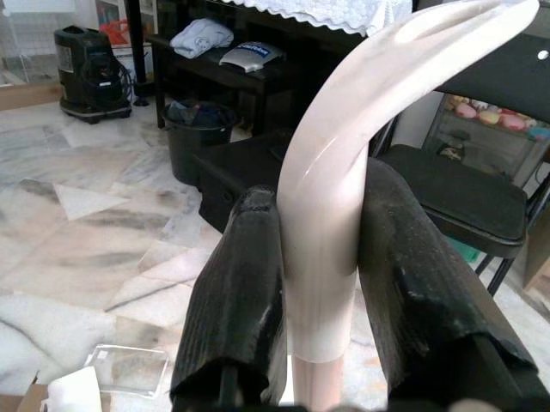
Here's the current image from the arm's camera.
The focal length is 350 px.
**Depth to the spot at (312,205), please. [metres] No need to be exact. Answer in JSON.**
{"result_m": 0.07}

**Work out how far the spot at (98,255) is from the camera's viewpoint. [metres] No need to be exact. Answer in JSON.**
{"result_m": 1.03}

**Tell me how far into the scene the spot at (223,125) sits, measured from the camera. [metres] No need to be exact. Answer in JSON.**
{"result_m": 1.28}

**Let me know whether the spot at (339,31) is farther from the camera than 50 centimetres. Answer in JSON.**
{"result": true}

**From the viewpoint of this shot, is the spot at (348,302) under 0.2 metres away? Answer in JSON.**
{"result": true}

